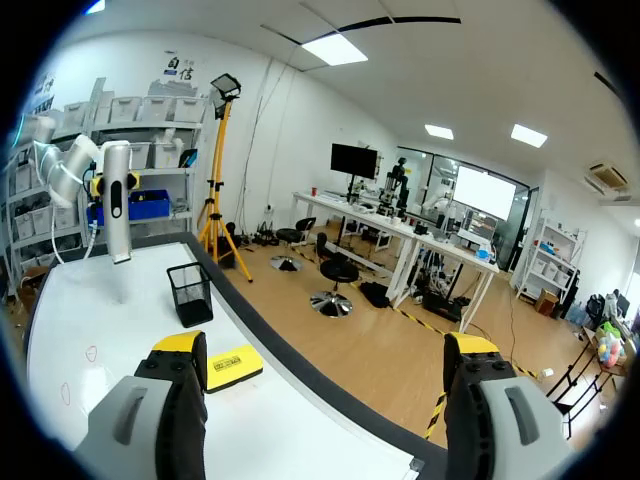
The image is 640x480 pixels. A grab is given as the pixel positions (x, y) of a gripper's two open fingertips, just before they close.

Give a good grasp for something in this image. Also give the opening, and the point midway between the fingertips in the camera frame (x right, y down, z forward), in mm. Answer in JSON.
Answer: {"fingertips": [[171, 299], [213, 288]], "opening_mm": 90, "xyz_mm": [-244, 90, 328]}

